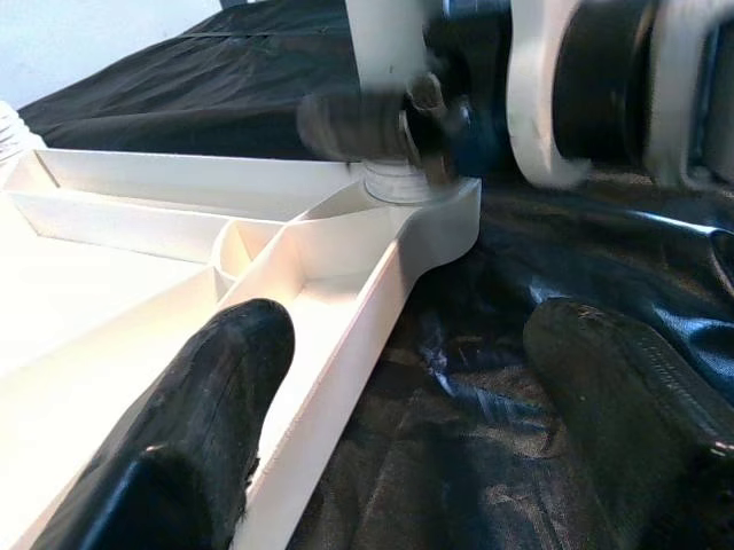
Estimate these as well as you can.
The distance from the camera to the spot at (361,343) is 160 mm.
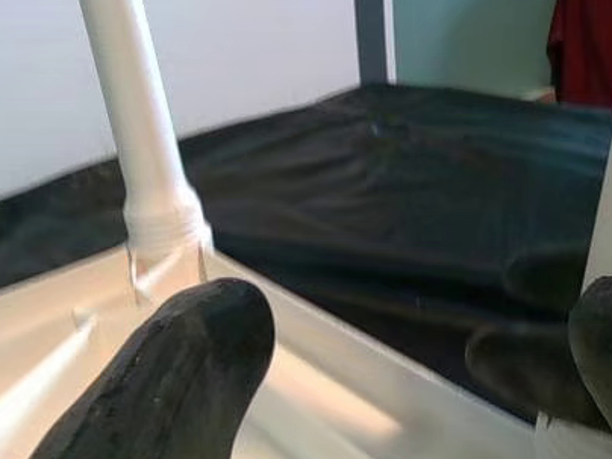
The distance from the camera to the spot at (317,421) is 239 mm.
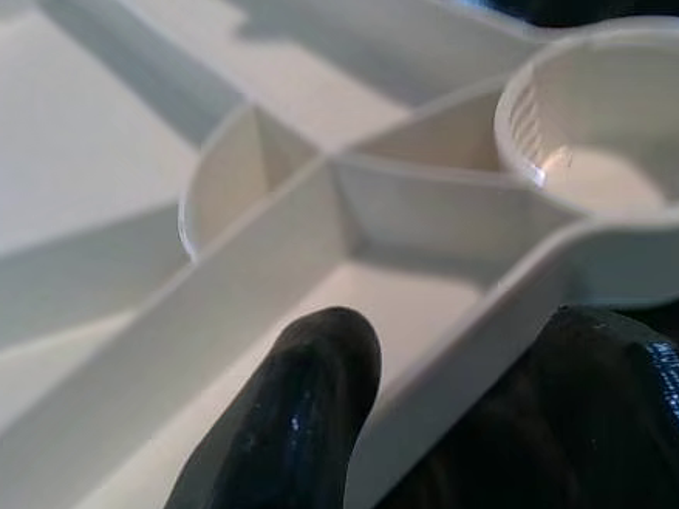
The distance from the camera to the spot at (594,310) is 89 mm.
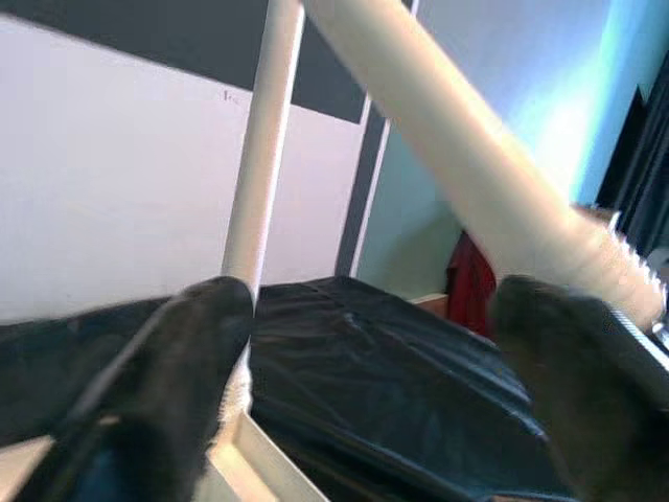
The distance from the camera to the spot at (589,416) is 68 mm.
